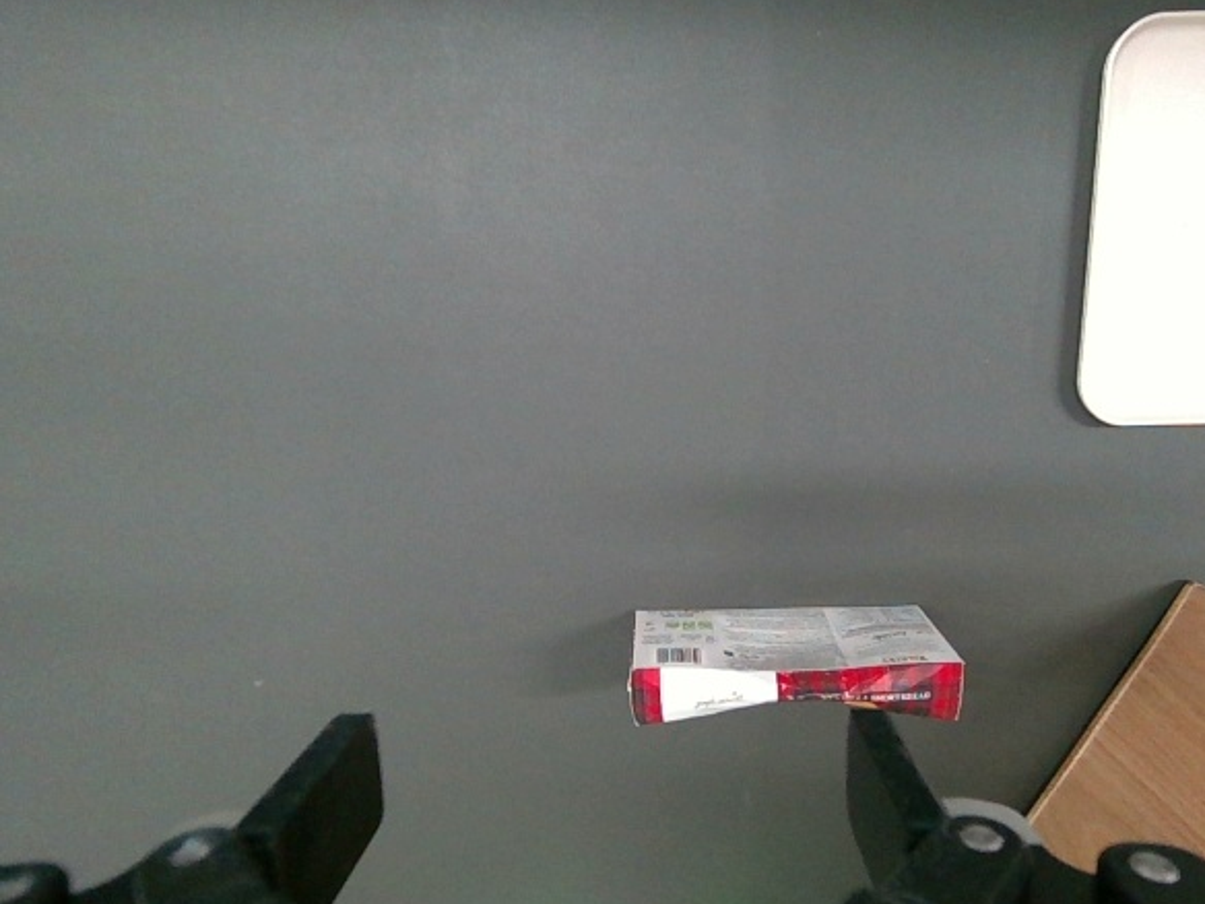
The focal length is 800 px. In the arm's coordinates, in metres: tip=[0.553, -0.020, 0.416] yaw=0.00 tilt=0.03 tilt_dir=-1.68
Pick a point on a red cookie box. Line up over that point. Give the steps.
Red cookie box: at (797, 667)
Where the gripper would land: (647, 424)
Error right in the picture ≈ 0.095 m
Error up in the picture ≈ -0.145 m
Picture right, in the arm's axes = (cos(yaw), sin(yaw)) = (cos(0.00), sin(0.00)) = (1.000, 0.000)
Picture up, in the arm's axes = (-sin(yaw), cos(yaw)) = (0.000, 1.000)
Move = error right × picture right + error up × picture up = 0.095 × (1.000, 0.000) + (-0.145) × (0.000, 1.000) = (0.095, -0.145) m
Target = tip + move = (0.553, -0.020) + (0.095, -0.145) = (0.648, -0.165) m
Length of the move = √(0.095² + (-0.145)²) = 0.173 m
Lined up before moving (within 0.02 m)? 0.173 ≥ 0.02, so no
